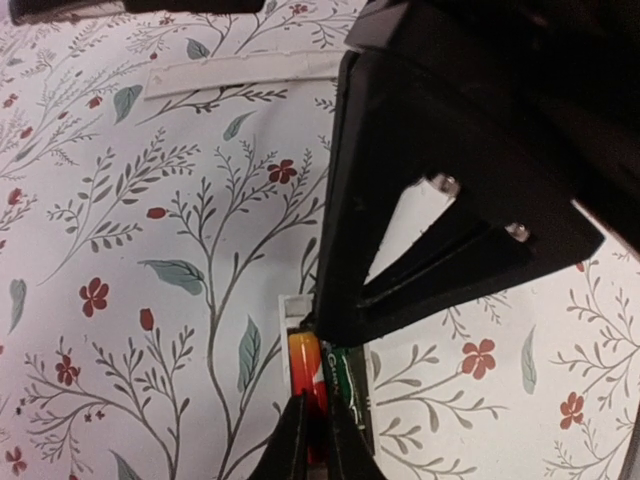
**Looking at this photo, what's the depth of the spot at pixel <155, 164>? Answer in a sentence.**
The spot at pixel <155, 164> is at a depth of 0.157 m.

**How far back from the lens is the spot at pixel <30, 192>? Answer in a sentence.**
The depth of the spot at pixel <30, 192> is 0.146 m.

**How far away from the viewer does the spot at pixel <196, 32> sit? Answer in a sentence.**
In this image, the depth of the spot at pixel <196, 32> is roughly 0.209 m.

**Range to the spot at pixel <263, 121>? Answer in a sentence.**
From the lens, the spot at pixel <263, 121> is about 0.173 m away.

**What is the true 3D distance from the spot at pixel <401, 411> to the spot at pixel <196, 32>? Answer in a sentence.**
Going straight from the spot at pixel <401, 411> to the spot at pixel <196, 32> covers 0.264 m.

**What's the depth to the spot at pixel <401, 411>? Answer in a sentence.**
The camera is separated from the spot at pixel <401, 411> by 0.118 m.

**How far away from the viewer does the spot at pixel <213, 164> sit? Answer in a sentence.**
The camera sees the spot at pixel <213, 164> at a depth of 0.159 m.

